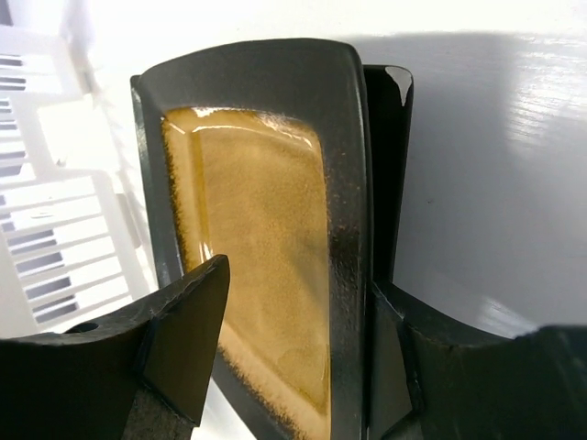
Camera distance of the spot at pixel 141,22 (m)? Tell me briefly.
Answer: Approximately 0.262 m.
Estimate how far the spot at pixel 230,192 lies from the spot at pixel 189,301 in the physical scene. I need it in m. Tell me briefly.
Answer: approx 0.111 m
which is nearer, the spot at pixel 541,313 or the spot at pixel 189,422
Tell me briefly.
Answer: The spot at pixel 189,422, by the look of it.
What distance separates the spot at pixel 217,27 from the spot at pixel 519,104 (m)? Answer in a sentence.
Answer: The distance is about 0.164 m.
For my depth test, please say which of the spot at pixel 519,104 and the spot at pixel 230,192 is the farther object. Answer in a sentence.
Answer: The more distant is the spot at pixel 230,192.
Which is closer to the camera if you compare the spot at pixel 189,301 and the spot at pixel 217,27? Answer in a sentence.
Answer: That would be the spot at pixel 189,301.
